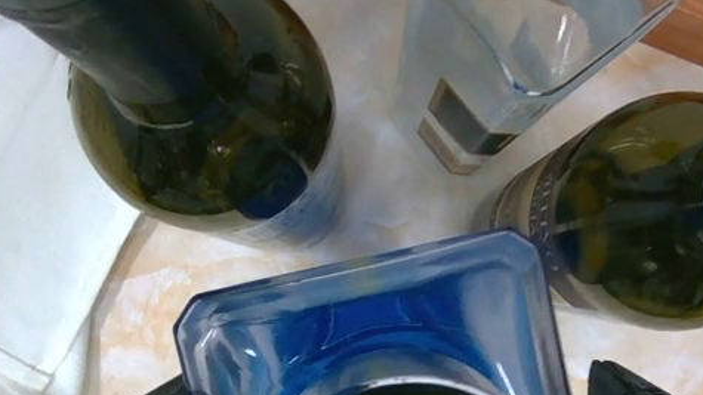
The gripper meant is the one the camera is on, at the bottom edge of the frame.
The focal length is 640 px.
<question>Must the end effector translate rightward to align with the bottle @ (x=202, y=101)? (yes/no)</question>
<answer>No</answer>
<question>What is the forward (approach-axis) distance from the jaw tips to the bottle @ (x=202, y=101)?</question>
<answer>5 centimetres</answer>
